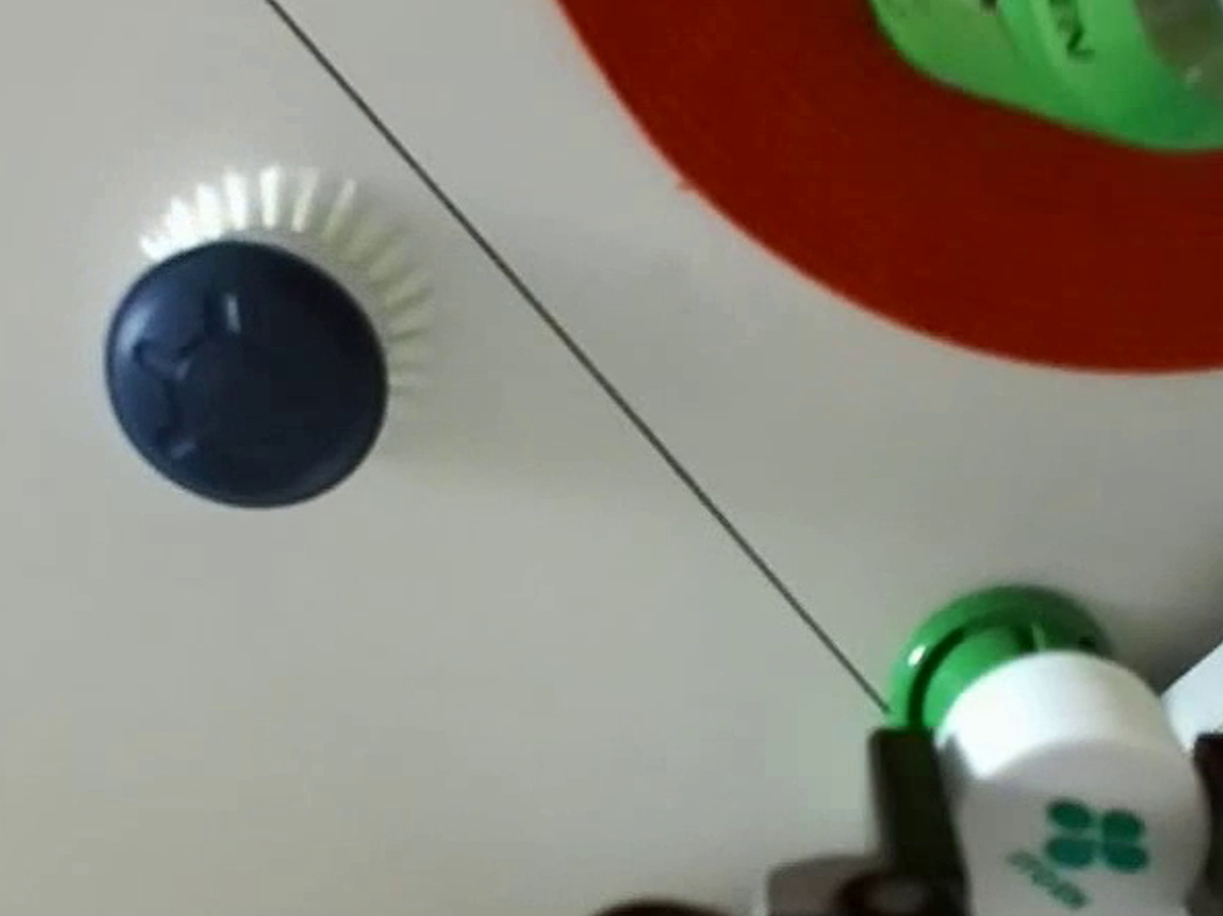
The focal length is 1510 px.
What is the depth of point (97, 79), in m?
0.361
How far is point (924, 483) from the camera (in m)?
0.434
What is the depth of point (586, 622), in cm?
43.8
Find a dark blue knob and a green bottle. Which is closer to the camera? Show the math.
Dark blue knob: at (244, 357), depth: about 31.7 cm
Green bottle: at (1170, 34), depth: about 22.3 cm
Compare the depths: 22.3 < 31.7
Closer to the camera: green bottle
